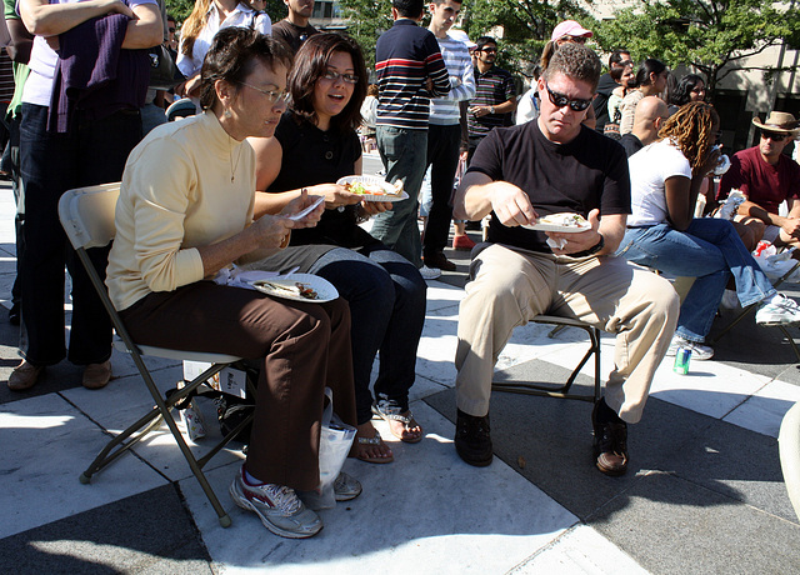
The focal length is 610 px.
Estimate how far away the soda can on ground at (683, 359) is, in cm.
366.6
